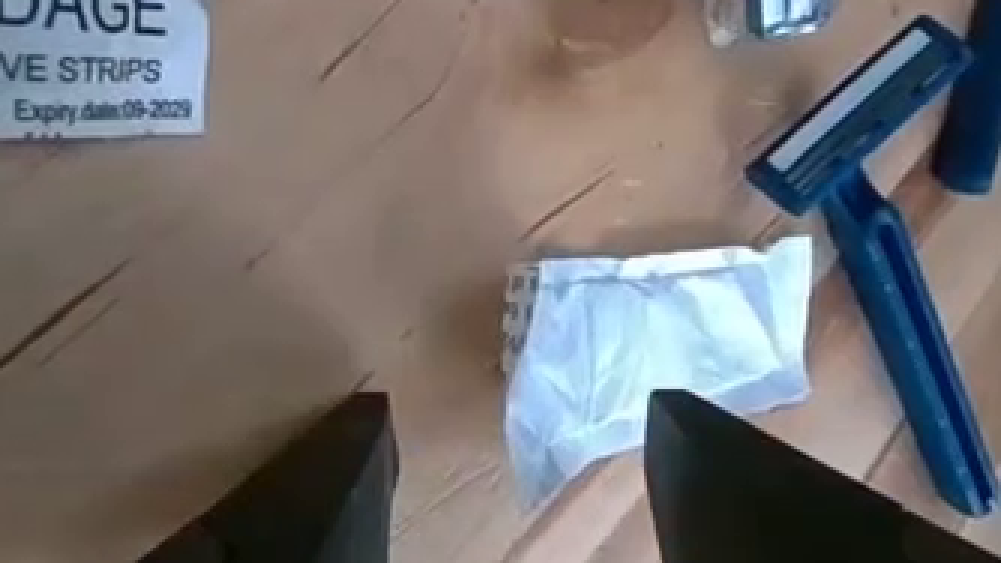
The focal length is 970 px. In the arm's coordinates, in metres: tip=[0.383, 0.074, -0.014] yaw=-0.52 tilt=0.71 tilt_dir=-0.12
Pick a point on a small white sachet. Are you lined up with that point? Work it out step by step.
Small white sachet: pixel (654, 351)
Spot straight below the gripper: (531, 424)
Offset right in the image ≈ 0.018 m
Offset up in the image ≈ 0.006 m
Image right, in the arm's axes = (cos(yaw), sin(yaw)) = (cos(-0.52), sin(-0.52)) = (0.868, -0.497)
Image up, in the arm's axes = (-sin(yaw), cos(yaw)) = (0.497, 0.868)
Move = offset right × image right + offset up × image up = 0.018 × (0.868, -0.497) + 0.006 × (0.497, 0.868) = (0.019, -0.004) m
Target = tip + move = (0.383, 0.074) + (0.019, -0.004) = (0.402, 0.070) m
Distance to move = √(0.019² + (-0.004)²) = 0.019 m
Lined up (within 0.02 m)? 0.019 < 0.02, so yes
